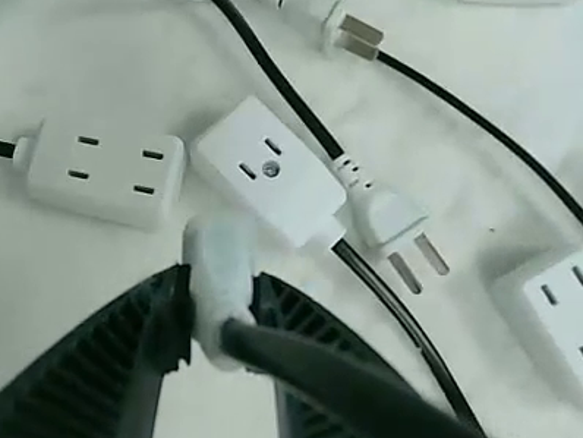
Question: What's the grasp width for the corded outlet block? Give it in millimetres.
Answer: 31 mm.

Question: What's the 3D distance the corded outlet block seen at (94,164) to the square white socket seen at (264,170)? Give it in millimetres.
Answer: 58 mm.

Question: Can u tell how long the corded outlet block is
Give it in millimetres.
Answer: 58 mm.

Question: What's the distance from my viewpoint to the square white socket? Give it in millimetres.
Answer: 217 mm.

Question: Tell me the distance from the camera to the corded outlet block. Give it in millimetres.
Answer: 224 mm.

